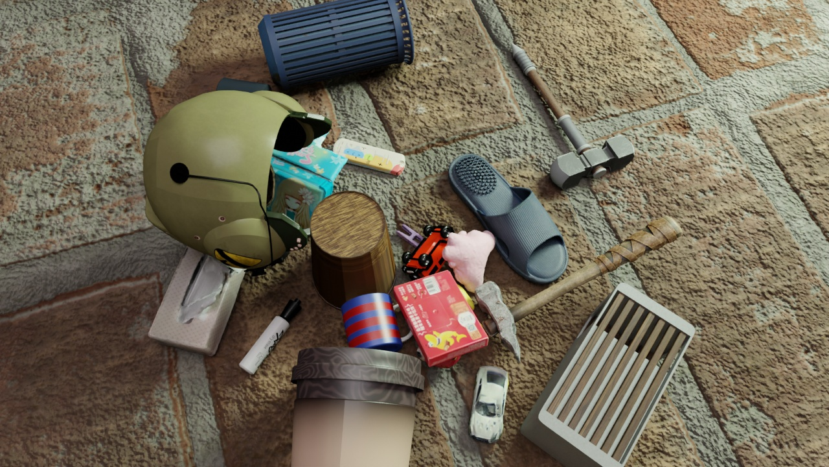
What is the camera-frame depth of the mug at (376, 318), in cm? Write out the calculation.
Edge pixels: (345, 333), (412, 333)
True size across the line of sight ≈ 9.7 cm
Apparent size = 412 - 345 = 67 px
Focal length ≈ 590 px
Depth = focal length * true size / apparent size = 590 * 9.7 / 67 = 85.4 cm
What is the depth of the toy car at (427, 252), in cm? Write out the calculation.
Edge pixels: (451, 227), (410, 278)
True size across the line of sight ≈ 10.2 cm
Apparent size = sqrt((451 - 410)^2 + (278 - 227)^2) = 65 px
Depth = focal length * true size / apparent size = 590 * 10.2 / 65 = 92.6 cm
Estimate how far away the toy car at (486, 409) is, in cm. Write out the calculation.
Edge pixels: (495, 366), (483, 441)
True size across the line of sight ≈ 10.7 cm
Apparent size = sqrt((495 - 483)^2 + (441 - 366)^2) = 76 px
Depth = focal length * true size / apparent size = 590 * 10.7 / 76 = 83.1 cm
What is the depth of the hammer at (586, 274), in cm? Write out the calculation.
Edge pixels: (484, 324), (677, 223)
True size across the line of sight ≈ 31.8 cm
Apparent size = sqrt((677 - 484)^2 + (324 - 223)^2) = 218 px
Depth = focal length * true size / apparent size = 590 * 31.8 / 218 = 86.1 cm
